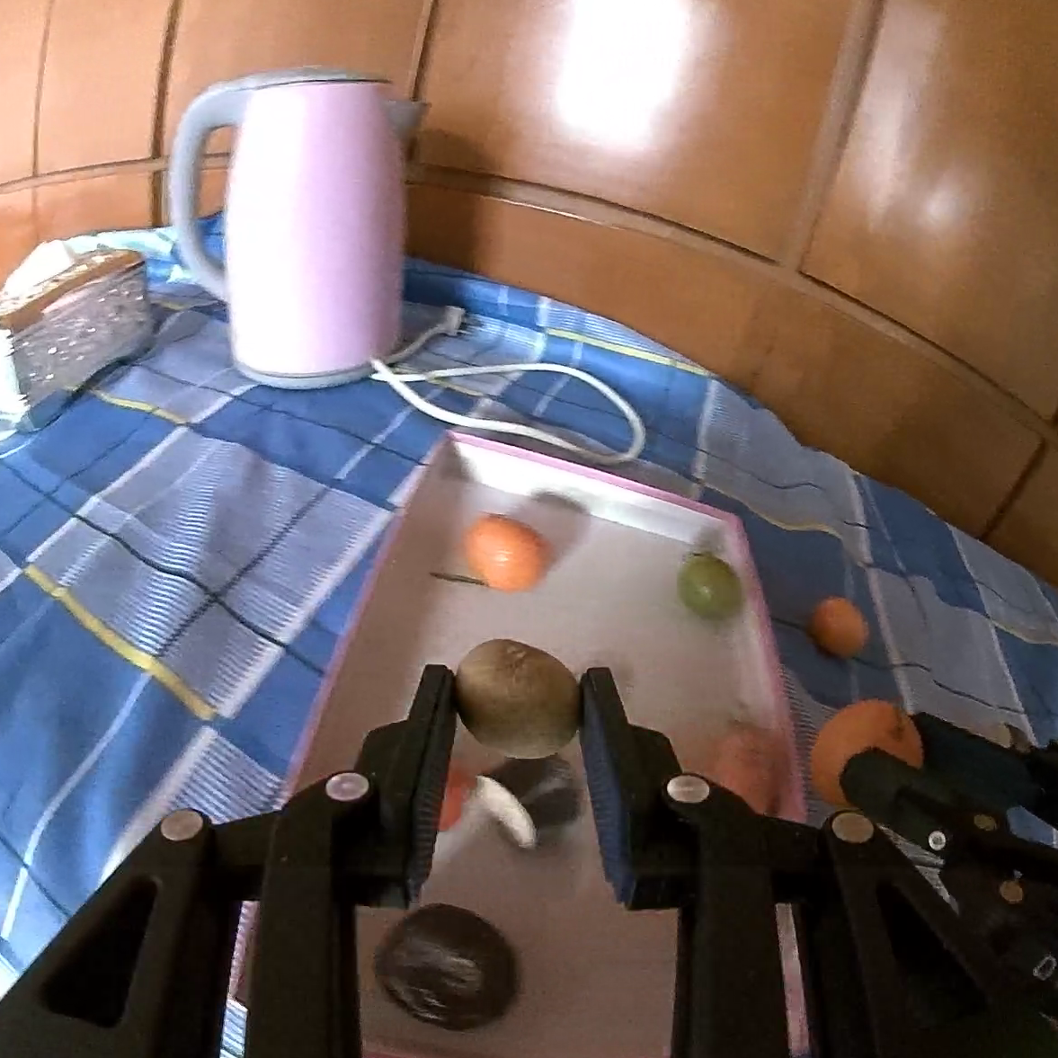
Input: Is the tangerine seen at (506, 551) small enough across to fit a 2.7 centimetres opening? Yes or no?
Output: No
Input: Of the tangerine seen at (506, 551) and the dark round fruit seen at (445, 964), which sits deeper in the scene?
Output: The tangerine
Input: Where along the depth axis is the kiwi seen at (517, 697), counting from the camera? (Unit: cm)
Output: 11.0 centimetres
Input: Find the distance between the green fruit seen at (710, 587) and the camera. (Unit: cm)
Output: 28.1 centimetres
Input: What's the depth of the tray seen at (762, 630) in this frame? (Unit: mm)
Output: 258 millimetres
